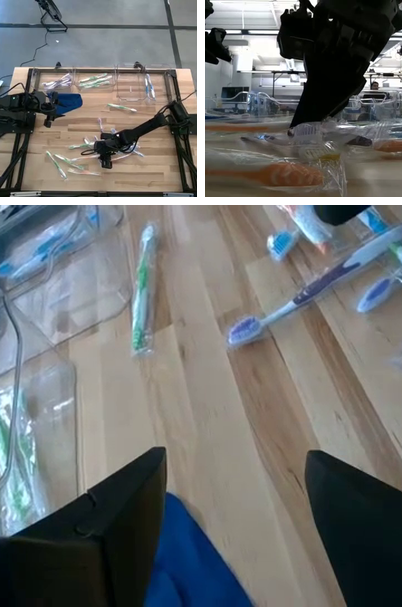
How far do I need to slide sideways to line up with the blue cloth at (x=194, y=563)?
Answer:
Maybe 1.9 centimeters to the left.
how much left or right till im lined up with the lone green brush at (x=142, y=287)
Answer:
Maybe 8.3 centimeters to the left.
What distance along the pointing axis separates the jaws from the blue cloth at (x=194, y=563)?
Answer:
Around 10.2 centimeters to go.
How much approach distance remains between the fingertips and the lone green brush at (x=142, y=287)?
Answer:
32.6 centimeters or so.
